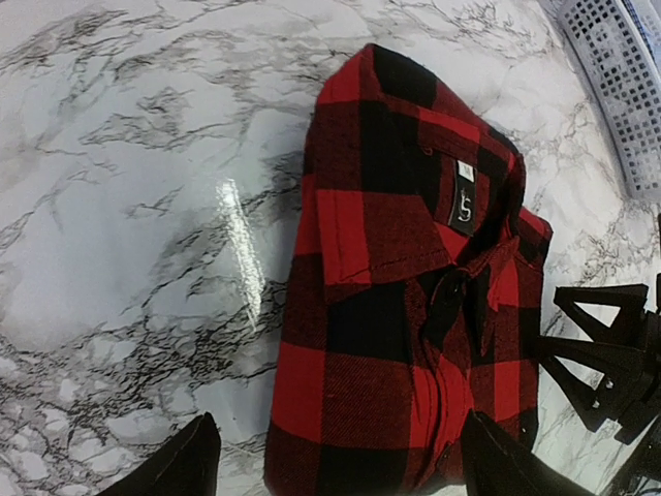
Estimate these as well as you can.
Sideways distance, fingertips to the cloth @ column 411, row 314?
0.030 m to the right.

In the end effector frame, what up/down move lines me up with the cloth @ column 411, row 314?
0.006 m up.

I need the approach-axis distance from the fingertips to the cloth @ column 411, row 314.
0.055 m.

